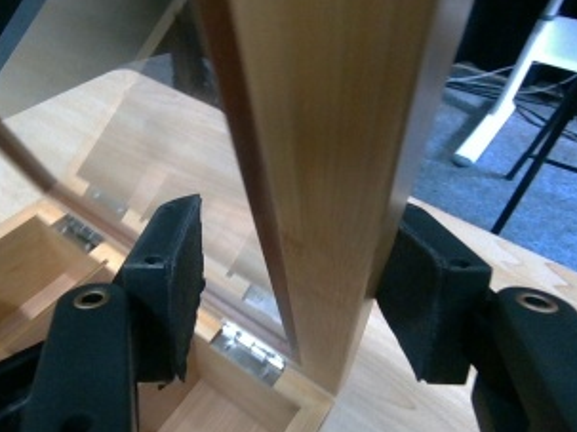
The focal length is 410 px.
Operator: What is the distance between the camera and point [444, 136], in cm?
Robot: 158.9
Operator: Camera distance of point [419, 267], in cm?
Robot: 8.5
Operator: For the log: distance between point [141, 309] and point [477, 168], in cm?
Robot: 154.7
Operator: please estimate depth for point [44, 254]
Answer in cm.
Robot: 27.6
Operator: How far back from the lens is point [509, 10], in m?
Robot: 1.752
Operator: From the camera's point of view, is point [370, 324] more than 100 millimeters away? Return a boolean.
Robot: true
